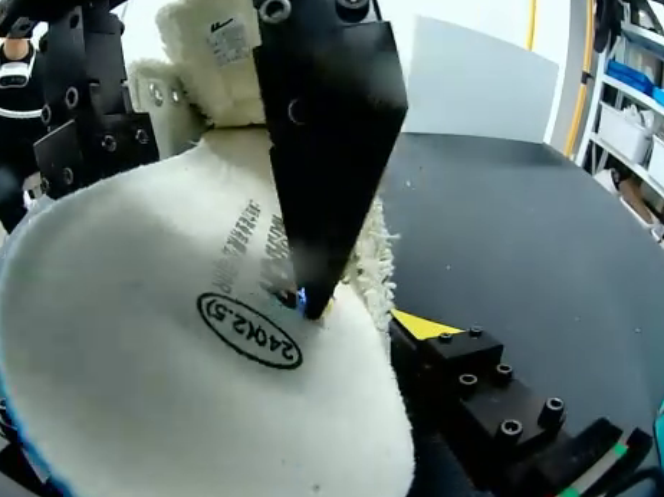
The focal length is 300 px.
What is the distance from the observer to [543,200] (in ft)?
0.803

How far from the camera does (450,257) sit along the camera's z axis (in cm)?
17.3

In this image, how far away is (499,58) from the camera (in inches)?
11.41

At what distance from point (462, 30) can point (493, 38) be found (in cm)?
5.4

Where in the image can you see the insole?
[183, 371]

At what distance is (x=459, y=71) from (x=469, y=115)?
0.063 metres

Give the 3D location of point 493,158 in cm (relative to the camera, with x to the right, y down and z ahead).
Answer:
(19.3, -9.6, 30.8)

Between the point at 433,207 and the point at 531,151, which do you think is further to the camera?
the point at 531,151

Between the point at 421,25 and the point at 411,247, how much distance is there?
250mm

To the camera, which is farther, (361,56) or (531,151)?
(531,151)

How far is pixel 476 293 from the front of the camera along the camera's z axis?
0.152 meters

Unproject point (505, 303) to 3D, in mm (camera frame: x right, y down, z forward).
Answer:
(96, 33, 147)

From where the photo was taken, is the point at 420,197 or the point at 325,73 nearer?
the point at 325,73

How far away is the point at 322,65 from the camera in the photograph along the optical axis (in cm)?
4.6

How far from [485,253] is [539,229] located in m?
0.079

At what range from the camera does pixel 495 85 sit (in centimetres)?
31.5

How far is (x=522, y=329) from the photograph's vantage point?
133mm

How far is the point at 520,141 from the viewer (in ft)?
1.255
